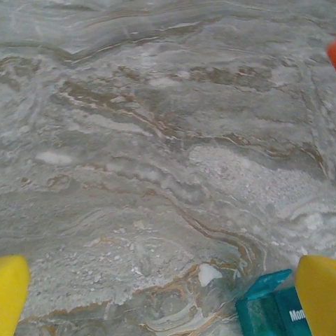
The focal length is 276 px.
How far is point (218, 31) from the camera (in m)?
0.394
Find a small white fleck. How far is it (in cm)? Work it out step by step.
Pixel: (209, 274)
Endpoints: (198, 278), (216, 268)
Size in the image = √((216 - 198)² + (278 - 268)²) = 21 px
Physical size ≈ 1.9 cm
Distance from the camera = focal length · physical size / size in the image = 276 · 1.9 / 21 = 25.0 cm
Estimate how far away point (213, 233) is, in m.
0.262
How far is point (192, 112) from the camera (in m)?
0.321
